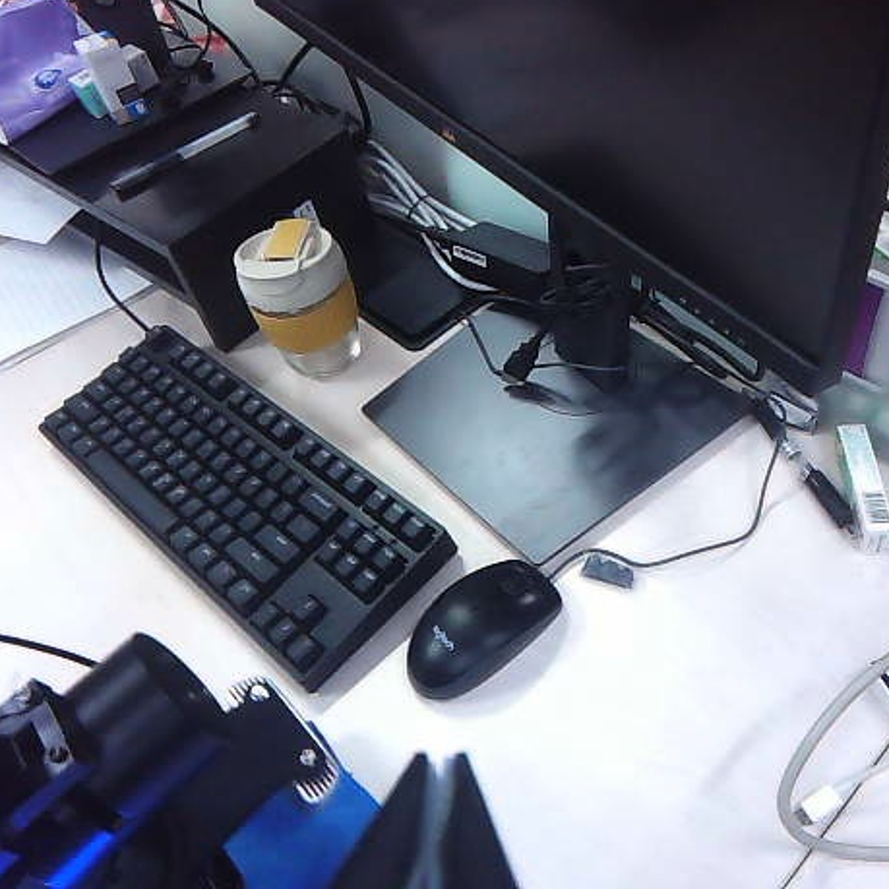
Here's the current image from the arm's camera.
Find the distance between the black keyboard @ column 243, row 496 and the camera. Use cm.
about 65 centimetres
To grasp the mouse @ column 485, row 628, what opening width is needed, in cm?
about 6 centimetres
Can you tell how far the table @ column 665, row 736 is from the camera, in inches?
about 21 inches
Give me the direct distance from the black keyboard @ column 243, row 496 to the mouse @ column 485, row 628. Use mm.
about 217 millimetres
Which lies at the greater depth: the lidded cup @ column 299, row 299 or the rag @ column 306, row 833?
the lidded cup
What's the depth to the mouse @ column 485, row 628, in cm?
about 56 centimetres
